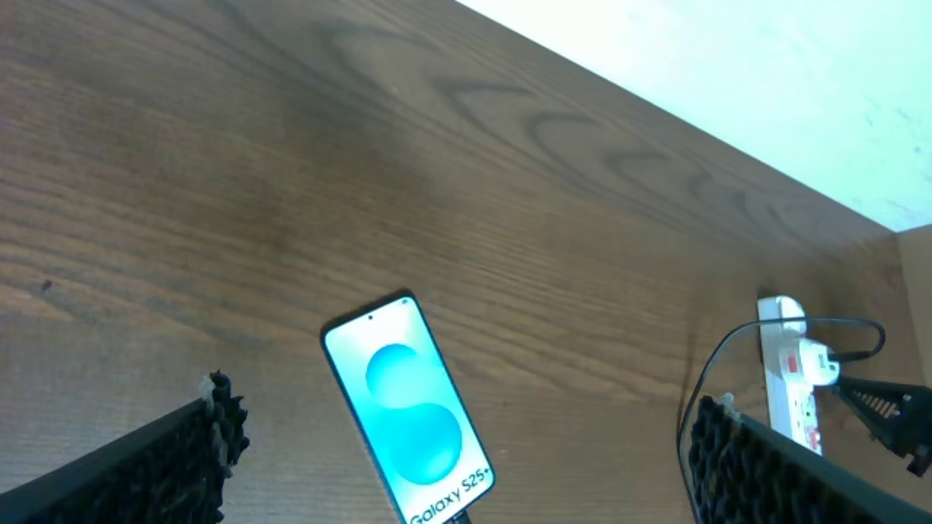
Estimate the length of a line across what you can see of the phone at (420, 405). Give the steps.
Physical size ≈ 7.2 cm
Edges: (362, 432), (455, 390)
Size in the image = √((455 - 362)² + (432 - 390)²) = 102 px
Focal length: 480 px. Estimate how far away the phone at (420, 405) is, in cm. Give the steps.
Distance from the camera = focal length × physical size / size in the image = 480 × 7.2 / 102 = 33.9 cm
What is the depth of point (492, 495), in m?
0.356
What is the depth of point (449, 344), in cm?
36.7
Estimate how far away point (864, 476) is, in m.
0.603
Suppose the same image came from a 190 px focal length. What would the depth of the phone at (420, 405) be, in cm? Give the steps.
Distance from the camera = focal length × physical size / size in the image = 190 × 7.2 / 102 = 13.4 cm
